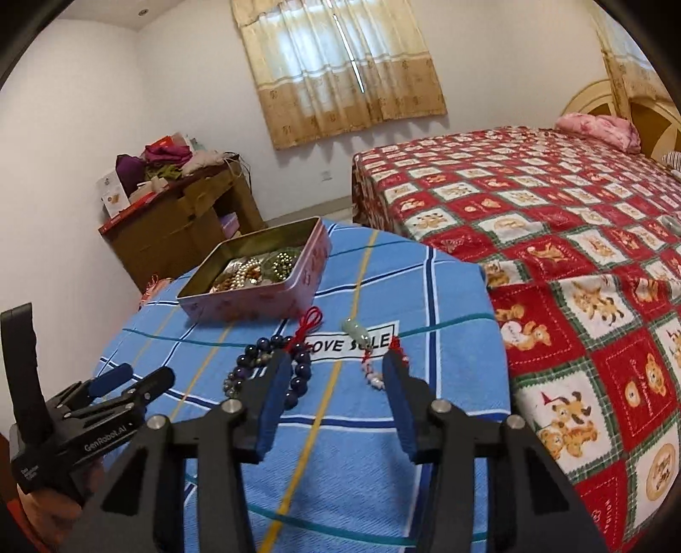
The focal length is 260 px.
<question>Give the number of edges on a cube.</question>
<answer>12 edges</answer>
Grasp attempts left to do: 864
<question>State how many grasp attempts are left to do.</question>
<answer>864 grasp attempts</answer>
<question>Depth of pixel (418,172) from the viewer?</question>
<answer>608 mm.</answer>
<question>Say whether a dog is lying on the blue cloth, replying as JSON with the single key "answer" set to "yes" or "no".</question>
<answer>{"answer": "no"}</answer>
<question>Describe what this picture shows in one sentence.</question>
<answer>A bedroom seen past black gripper fingers, with beaded jewelry and an open tin on a blue cloth-covered surface, next to a bed with a red patterned cover.</answer>
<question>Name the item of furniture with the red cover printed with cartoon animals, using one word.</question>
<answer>Bed</answer>
